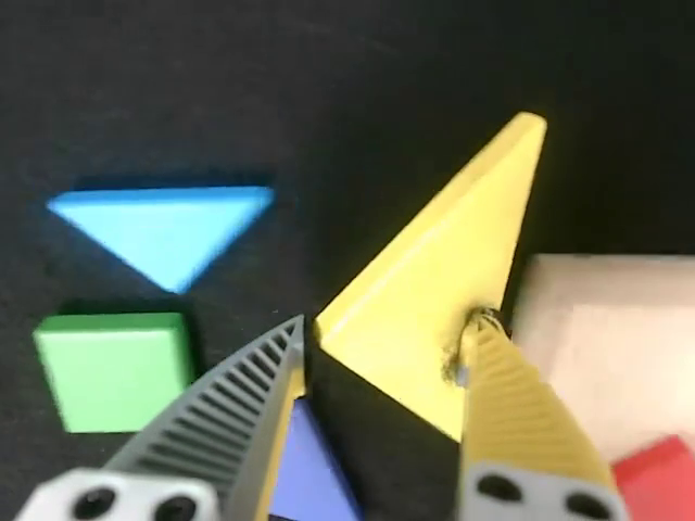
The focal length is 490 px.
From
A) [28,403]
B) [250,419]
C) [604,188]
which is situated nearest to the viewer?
[250,419]

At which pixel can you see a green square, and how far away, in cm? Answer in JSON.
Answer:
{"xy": [115, 363], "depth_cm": 12.1}

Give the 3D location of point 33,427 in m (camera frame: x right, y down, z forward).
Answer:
(-0.087, 0.050, 0.143)

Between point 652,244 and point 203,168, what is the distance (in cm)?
10.7

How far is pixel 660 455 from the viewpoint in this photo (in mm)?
146

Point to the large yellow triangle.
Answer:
[436,282]

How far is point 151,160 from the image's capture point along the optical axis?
107 millimetres

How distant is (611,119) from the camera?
0.338 feet

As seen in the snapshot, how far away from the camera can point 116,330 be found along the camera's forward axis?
12.0 centimetres

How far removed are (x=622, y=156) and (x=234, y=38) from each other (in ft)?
0.279

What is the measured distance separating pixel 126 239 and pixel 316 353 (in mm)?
55

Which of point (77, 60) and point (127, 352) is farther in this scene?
point (127, 352)

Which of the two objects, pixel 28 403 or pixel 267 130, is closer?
pixel 267 130

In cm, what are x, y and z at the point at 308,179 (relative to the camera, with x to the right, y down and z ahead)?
(-0.6, -1.6, 10.8)

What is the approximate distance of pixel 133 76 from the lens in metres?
0.099

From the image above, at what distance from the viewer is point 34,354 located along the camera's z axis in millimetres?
130

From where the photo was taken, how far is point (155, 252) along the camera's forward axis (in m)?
0.116

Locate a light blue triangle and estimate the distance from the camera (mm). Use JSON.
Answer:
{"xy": [162, 223], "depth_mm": 112}

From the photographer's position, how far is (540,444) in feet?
0.280

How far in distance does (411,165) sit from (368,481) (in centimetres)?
10.1
